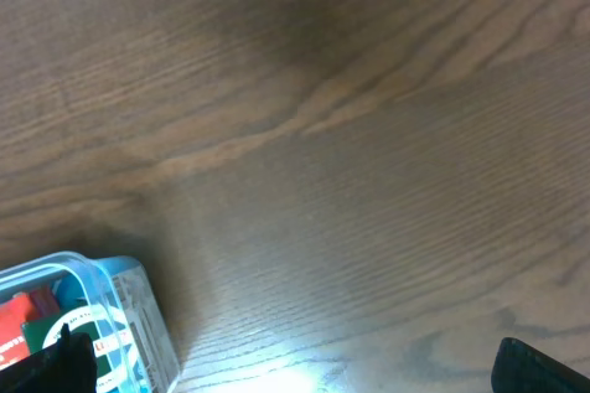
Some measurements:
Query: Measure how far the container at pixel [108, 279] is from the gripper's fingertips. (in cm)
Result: 19.2 cm
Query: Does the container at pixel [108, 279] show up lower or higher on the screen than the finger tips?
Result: higher
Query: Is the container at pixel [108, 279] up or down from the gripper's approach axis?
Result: down
